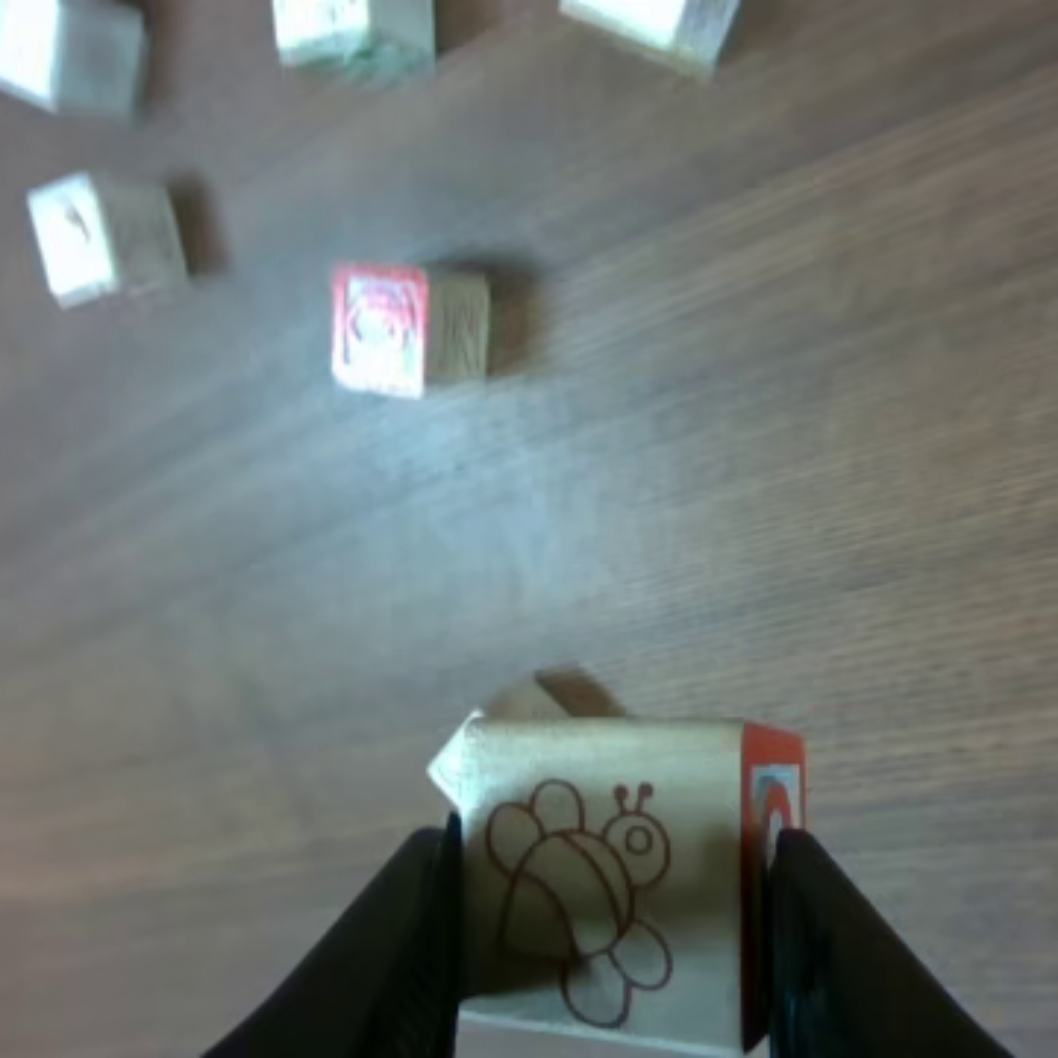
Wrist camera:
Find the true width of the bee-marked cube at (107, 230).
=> 1.6 in
